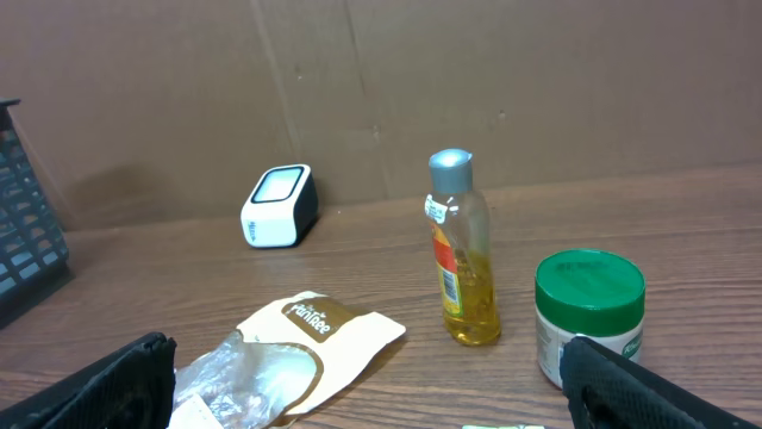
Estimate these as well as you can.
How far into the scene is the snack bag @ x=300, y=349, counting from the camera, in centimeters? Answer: 34.3 cm
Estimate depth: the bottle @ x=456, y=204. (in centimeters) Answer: 28.5 cm
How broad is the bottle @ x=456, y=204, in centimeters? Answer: 4.3 cm
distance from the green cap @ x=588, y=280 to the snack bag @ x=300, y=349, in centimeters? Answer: 23.9 cm
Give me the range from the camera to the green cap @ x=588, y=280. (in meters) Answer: 0.253 m
